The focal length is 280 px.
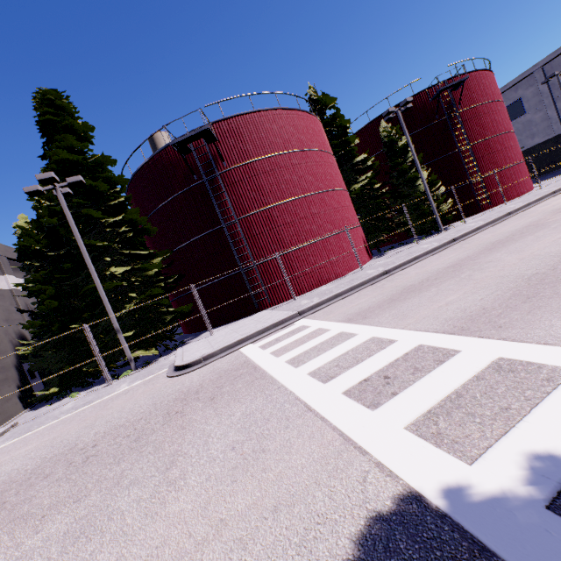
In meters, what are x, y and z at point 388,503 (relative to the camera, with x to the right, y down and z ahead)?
(0.97, 2.00, 2.51)

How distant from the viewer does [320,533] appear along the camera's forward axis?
249cm

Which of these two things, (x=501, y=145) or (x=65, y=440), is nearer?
(x=65, y=440)

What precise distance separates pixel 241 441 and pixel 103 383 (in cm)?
1364

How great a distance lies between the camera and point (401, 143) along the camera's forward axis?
24.7 meters

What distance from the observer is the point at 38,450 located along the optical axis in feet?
26.9

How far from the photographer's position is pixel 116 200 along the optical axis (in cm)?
1719

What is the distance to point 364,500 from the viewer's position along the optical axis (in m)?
2.64

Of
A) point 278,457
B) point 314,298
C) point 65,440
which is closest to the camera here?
point 278,457

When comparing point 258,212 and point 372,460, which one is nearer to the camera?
point 372,460

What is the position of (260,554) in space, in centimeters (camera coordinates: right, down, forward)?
(-18, 246, 252)

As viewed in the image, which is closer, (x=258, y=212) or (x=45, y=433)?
(x=45, y=433)

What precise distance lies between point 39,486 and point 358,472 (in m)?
6.69

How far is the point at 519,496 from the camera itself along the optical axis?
7.09ft

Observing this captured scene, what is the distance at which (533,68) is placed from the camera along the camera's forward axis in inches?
1633

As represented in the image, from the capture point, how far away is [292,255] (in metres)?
18.3

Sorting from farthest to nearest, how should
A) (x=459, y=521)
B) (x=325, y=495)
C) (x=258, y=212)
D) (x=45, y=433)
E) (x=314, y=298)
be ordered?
(x=258, y=212) > (x=314, y=298) > (x=45, y=433) > (x=325, y=495) > (x=459, y=521)

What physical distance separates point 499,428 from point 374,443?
4.15 ft

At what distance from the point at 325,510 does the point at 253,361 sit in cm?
584

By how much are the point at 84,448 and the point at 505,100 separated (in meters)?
67.0

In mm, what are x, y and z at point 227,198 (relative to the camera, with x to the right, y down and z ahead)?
(-3306, -5109, 17484)

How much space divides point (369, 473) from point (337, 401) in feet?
5.13

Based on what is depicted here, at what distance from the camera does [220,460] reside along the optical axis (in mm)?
4148
